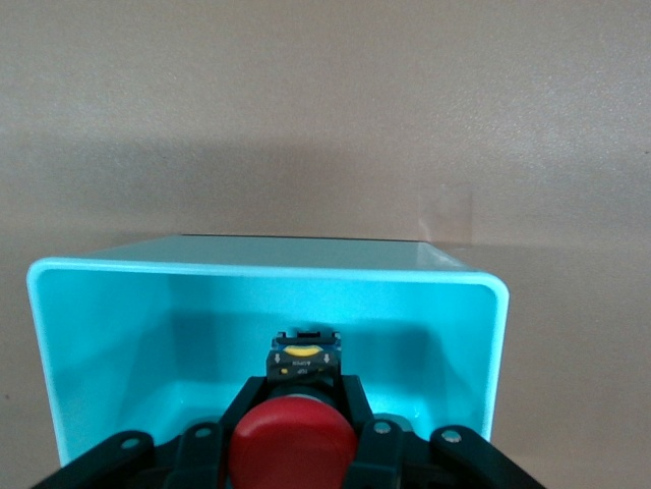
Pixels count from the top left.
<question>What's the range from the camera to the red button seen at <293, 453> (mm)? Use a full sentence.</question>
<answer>Looking through the camera, the red button seen at <293, 453> is about 107 millimeters away.</answer>
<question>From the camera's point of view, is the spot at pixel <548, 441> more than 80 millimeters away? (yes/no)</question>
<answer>yes</answer>
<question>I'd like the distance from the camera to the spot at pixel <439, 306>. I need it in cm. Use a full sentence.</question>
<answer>The spot at pixel <439, 306> appears at a camera distance of 17.6 centimeters.</answer>
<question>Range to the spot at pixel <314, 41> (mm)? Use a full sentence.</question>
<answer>The camera sees the spot at pixel <314, 41> at a depth of 163 millimeters.</answer>
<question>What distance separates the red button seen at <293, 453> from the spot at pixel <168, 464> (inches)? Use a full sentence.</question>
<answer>The red button seen at <293, 453> and the spot at pixel <168, 464> are 1.4 inches apart.</answer>
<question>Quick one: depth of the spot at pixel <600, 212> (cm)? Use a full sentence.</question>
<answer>The spot at pixel <600, 212> appears at a camera distance of 17.1 centimeters.</answer>
